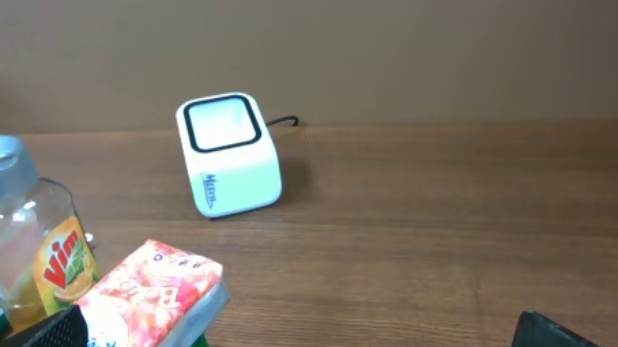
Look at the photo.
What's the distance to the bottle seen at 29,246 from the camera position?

23.7 cm

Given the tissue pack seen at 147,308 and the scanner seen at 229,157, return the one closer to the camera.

The tissue pack

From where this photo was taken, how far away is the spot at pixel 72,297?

25.9 cm

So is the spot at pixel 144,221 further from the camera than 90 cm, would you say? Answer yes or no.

No

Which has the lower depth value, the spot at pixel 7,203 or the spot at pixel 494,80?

The spot at pixel 7,203

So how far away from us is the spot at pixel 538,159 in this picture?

49.4 cm

